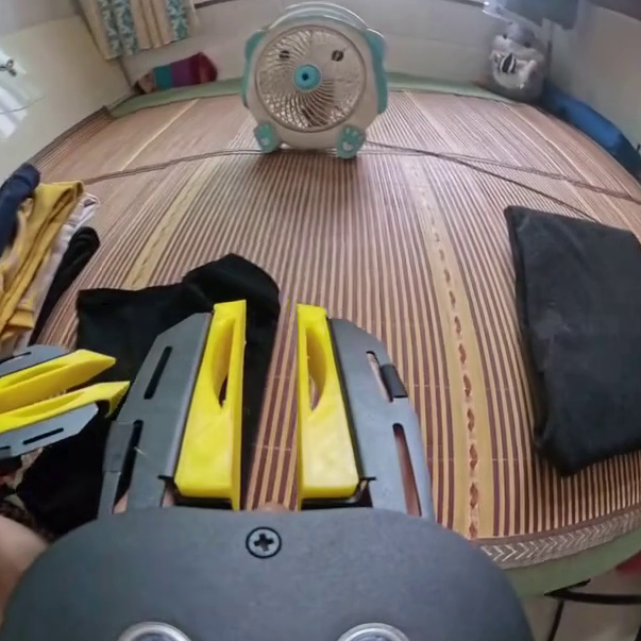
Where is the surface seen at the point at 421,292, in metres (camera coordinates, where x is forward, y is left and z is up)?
(0.378, -0.132, 0.035)

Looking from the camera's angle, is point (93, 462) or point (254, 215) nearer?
point (93, 462)

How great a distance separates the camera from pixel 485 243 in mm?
426

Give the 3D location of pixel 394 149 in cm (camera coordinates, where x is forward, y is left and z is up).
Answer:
(62.1, -18.3, 39.2)

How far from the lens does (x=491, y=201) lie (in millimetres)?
494

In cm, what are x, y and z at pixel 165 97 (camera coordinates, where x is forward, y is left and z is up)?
(113.0, 75.3, 115.5)

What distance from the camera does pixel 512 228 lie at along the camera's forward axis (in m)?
0.38

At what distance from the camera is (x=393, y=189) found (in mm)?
515

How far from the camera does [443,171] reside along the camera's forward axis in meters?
0.56

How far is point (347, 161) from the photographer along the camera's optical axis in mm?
591

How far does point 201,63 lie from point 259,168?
129.5cm

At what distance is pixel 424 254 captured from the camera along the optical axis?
41.8cm

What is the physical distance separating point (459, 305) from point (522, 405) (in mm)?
145

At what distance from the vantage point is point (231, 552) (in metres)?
0.04

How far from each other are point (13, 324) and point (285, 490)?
0.40 metres

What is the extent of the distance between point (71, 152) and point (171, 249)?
109.5 cm

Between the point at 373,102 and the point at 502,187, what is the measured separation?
312mm

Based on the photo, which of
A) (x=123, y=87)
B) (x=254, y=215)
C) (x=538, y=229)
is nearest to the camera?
(x=538, y=229)

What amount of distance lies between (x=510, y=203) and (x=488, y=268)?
0.22 m

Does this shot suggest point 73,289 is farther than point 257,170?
No

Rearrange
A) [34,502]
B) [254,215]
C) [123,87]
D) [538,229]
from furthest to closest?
1. [123,87]
2. [254,215]
3. [538,229]
4. [34,502]

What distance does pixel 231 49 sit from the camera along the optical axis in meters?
1.12

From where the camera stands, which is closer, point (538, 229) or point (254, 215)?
point (538, 229)
